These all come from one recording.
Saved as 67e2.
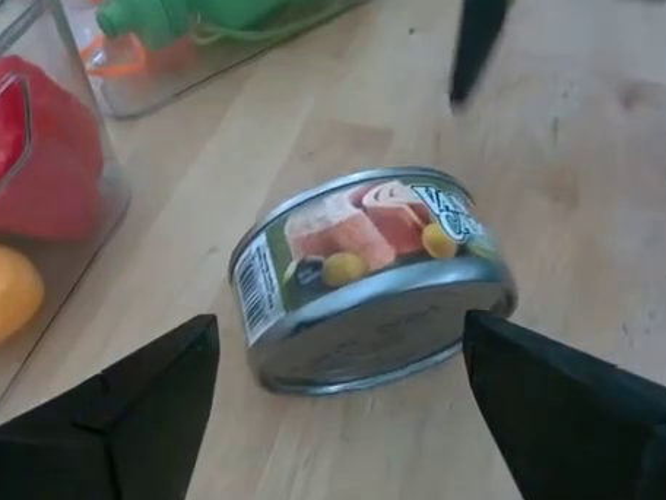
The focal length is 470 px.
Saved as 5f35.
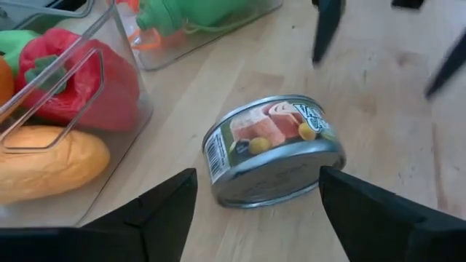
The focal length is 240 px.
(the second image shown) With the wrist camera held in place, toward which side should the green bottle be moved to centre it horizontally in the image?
Right.
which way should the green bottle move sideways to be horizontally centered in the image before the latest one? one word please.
Right.
